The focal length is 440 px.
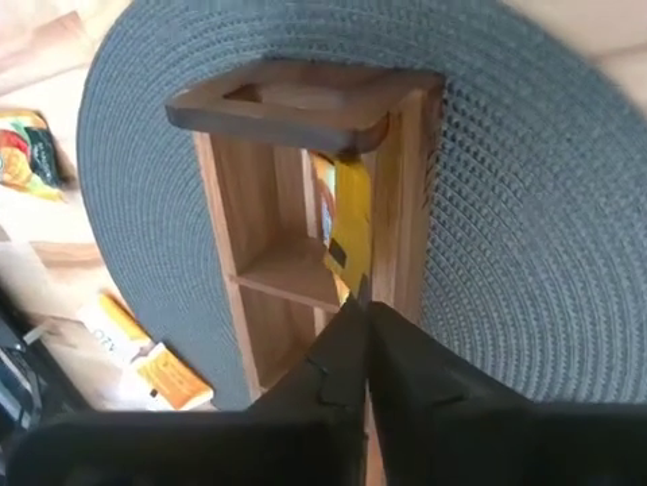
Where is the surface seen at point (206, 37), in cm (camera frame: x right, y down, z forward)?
(-5.1, -9.0, 19.1)

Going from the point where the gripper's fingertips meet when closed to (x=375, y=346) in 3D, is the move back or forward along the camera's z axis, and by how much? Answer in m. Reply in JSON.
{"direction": "back", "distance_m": 0.022}

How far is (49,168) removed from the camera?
0.981ft

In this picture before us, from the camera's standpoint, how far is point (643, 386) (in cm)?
18.4

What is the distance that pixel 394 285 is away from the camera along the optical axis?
6.15 inches

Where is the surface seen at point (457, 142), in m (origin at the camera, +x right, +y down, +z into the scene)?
(0.051, -0.038, 0.167)

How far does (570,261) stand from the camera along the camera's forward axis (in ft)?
0.559

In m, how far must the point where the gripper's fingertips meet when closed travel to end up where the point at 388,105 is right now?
0.063

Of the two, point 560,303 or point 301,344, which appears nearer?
point 560,303

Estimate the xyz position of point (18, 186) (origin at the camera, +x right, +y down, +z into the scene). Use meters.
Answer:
(-0.223, -0.041, 0.318)

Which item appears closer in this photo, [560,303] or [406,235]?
[406,235]

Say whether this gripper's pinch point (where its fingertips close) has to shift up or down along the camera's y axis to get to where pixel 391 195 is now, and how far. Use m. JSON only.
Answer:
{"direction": "up", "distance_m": 0.035}

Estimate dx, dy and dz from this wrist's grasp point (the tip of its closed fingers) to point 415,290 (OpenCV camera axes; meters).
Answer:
(0.030, 0.002, 0.084)

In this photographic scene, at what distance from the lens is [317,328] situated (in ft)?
0.824

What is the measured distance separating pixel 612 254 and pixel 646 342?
0.143ft

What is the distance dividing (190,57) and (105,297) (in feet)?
0.814

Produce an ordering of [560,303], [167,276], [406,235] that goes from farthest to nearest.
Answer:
1. [167,276]
2. [560,303]
3. [406,235]

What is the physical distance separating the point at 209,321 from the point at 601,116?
267mm

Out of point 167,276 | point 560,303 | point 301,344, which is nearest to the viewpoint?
point 560,303

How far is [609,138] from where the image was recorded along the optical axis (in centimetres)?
14.2

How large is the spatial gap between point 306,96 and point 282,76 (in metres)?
0.025

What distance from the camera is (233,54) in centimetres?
19.0

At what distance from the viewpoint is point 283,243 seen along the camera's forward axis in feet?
0.678

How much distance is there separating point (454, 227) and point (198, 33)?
0.140 metres

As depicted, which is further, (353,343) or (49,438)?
(353,343)

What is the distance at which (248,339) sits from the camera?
0.698 feet

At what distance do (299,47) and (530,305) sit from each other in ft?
0.478
